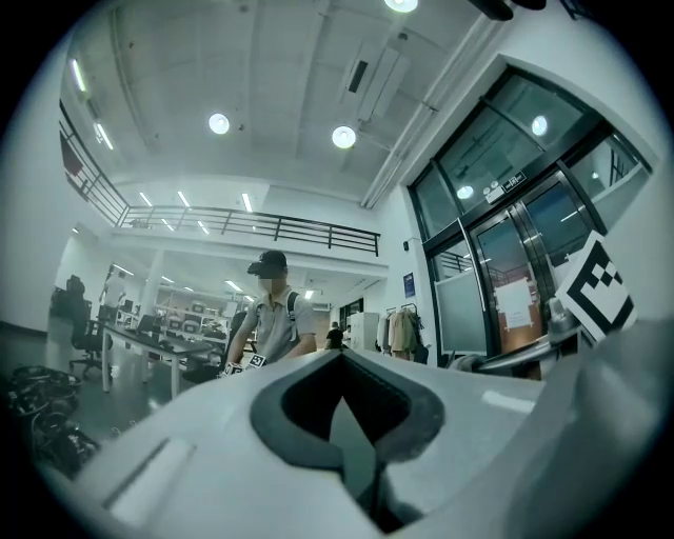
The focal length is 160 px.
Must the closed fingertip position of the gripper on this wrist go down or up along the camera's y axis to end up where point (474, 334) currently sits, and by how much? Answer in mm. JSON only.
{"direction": "down", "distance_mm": 786}

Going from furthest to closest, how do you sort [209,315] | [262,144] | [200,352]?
1. [262,144]
2. [209,315]
3. [200,352]

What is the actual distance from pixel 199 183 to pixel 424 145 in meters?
6.276

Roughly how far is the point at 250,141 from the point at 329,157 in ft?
6.985

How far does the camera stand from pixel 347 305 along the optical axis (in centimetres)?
572.8

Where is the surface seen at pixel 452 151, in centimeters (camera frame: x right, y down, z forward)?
(210.0, -216.2, 208.3)

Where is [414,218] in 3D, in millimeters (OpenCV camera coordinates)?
(1542, -1023, 2869)

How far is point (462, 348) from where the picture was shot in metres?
1.707

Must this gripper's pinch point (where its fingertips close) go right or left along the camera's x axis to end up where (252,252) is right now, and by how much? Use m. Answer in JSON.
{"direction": "left", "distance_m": 1.622}

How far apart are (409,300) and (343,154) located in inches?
149.60

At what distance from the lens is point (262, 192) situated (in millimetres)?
4466

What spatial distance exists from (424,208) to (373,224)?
1395 mm

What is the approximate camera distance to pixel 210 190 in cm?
412.9

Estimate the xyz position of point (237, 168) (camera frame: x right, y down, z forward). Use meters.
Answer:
(-2.654, -2.722, 3.426)

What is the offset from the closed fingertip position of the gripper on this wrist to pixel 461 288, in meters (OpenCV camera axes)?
(1.777, 0.218, 1.797)

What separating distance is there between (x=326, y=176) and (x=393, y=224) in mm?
2336

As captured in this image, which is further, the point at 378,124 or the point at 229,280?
the point at 229,280

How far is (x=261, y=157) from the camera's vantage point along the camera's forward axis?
3.603 m

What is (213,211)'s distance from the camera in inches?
122.33

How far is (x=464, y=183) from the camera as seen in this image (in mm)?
1931

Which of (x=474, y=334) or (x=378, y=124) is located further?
(x=378, y=124)

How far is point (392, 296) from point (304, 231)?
2.342 meters

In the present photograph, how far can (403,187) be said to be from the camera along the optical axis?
3.169 m

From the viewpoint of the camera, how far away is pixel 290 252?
294.5 cm

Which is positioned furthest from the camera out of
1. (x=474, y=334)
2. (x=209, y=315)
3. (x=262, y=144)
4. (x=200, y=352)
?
(x=262, y=144)

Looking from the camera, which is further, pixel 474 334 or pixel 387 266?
pixel 387 266

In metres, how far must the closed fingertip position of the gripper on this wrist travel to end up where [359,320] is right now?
3.622
